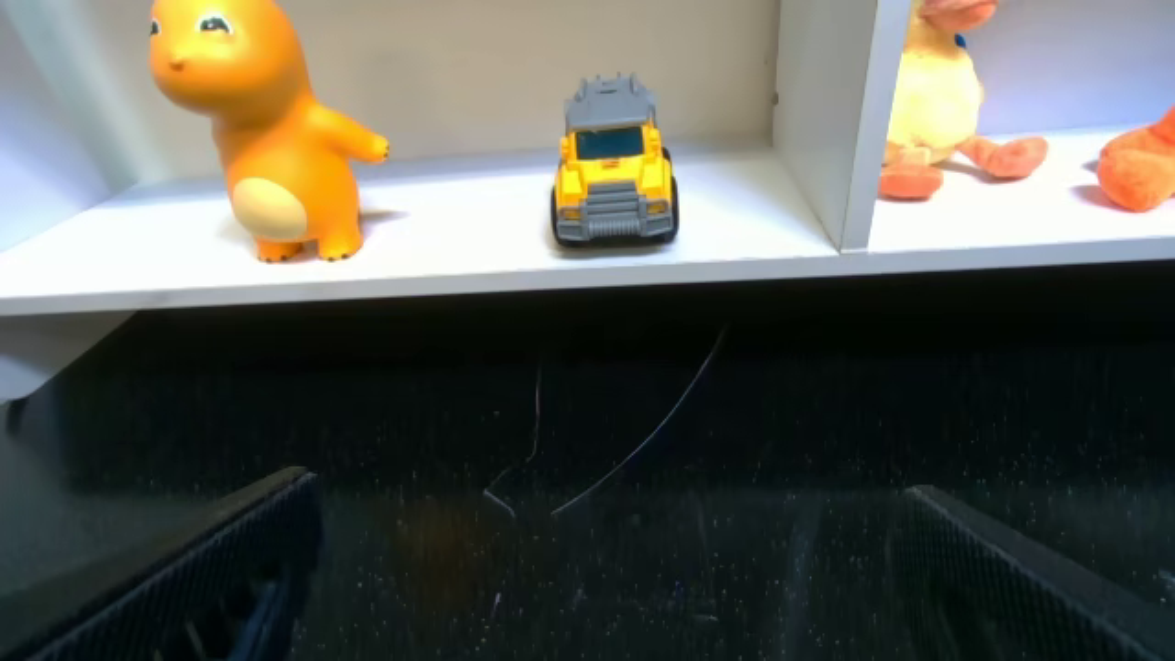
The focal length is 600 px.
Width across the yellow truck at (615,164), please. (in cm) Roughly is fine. roughly 5 centimeters
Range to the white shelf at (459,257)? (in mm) roughly 320 millimeters
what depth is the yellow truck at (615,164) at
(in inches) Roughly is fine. roughly 11 inches
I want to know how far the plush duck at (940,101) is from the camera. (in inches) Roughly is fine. roughly 12 inches
